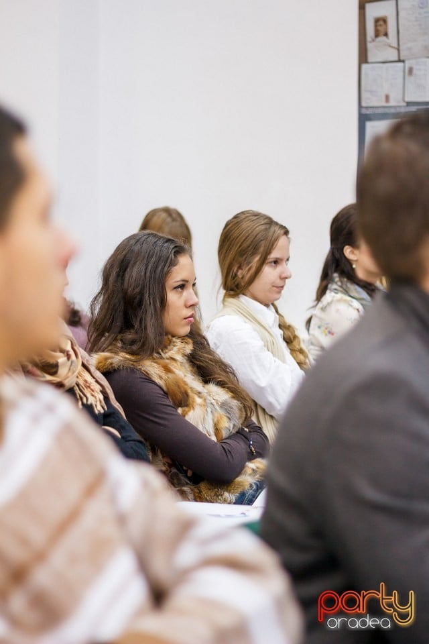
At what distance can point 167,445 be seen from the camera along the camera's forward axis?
4369 millimetres

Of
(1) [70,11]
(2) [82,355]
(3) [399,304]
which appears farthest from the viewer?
(1) [70,11]

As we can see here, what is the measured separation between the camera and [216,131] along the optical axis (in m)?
8.61

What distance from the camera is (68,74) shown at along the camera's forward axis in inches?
305

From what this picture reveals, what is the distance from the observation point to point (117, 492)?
1.54 metres

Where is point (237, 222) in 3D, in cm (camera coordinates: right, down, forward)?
(10, -42, 636)

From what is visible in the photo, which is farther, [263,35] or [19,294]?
[263,35]

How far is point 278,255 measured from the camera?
6.28 meters

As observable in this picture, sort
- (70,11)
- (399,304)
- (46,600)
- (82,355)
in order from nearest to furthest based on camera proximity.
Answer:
(46,600) → (399,304) → (82,355) → (70,11)

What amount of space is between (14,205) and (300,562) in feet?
2.39

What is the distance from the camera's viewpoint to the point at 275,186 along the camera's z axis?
331 inches

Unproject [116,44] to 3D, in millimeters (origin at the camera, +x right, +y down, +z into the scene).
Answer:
(-557, -1572, 8553)

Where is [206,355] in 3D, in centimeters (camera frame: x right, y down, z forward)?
(-3, 11, 497)

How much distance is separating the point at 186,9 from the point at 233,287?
2881 millimetres

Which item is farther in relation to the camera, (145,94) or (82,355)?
(145,94)

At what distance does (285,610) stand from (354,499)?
33 centimetres

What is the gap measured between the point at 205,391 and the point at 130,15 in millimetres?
4377

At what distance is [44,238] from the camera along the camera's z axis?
1.51m

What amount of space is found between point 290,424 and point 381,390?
0.16 m

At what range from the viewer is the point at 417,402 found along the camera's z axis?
73.8 inches

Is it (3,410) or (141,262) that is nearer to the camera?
(3,410)

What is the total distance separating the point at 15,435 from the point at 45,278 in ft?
0.52

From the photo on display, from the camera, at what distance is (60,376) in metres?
3.96
